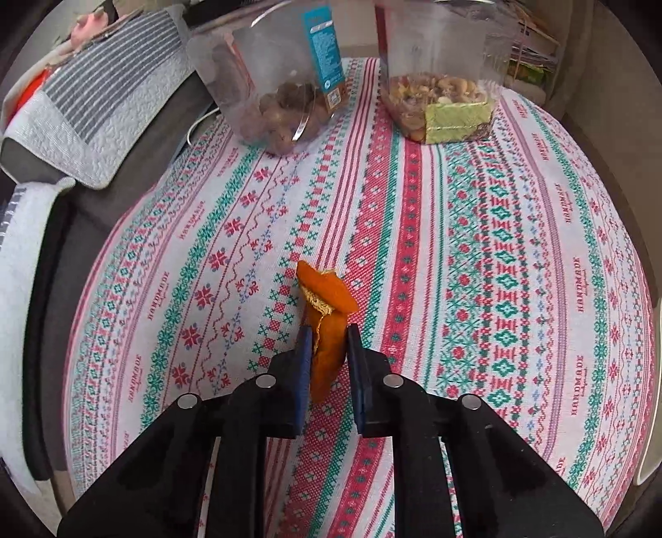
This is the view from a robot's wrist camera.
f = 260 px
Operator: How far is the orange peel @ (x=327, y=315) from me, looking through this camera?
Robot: 5 in
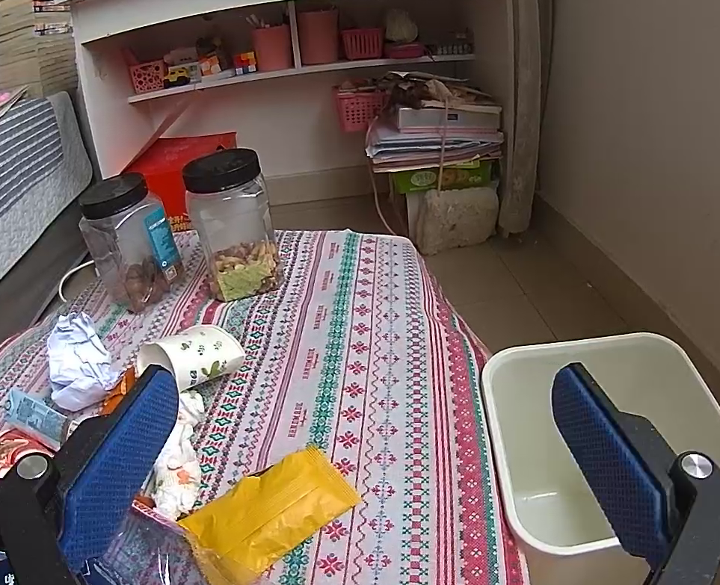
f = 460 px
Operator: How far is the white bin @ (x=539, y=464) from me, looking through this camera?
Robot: 20 in
